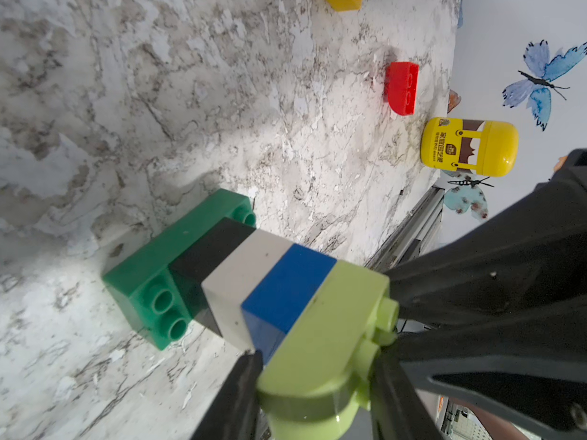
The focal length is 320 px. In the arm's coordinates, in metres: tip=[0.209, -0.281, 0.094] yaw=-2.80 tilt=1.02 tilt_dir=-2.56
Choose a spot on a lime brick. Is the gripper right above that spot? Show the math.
Lime brick: pixel (324, 341)
Where the gripper would land: (226, 324)
Gap right in the image ≈ -0.003 m
Gap up in the image ≈ 0.014 m (measured in the arm's xy plane; from this camera angle, the point appears below the landing spot)
Image right, in the arm's axes = (cos(yaw), sin(yaw)) = (cos(-2.80), sin(-2.80)) = (-0.942, -0.335)
Image up, in the arm's axes = (-sin(yaw), cos(yaw)) = (0.335, -0.942)
Move = gap right × image right + gap up × image up = -0.003 × (-0.942, -0.335) + 0.014 × (0.335, -0.942) = (0.008, -0.012) m
Target = tip + move = (0.209, -0.281) + (0.008, -0.012) = (0.217, -0.293) m
Distance to move = √(0.008² + (-0.012)²) = 0.014 m
Lined up (within 0.02 m)? 0.014 < 0.02, so yes
